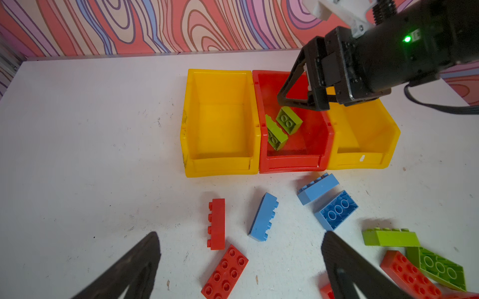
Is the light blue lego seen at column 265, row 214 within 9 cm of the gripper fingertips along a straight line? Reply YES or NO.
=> NO
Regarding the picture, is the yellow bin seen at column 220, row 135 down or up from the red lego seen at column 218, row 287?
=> Up
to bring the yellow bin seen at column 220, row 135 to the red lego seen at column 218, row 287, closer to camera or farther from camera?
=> Closer
